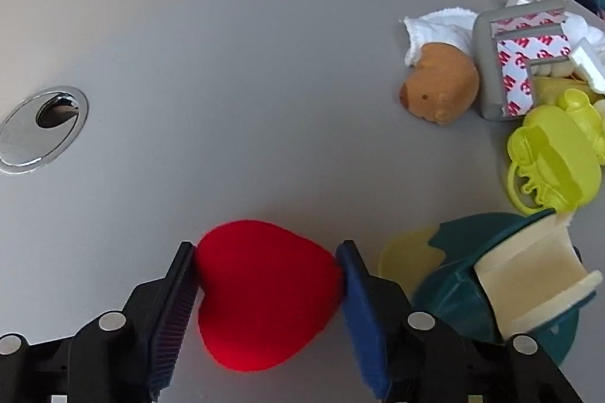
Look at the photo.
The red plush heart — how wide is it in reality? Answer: 1.6in
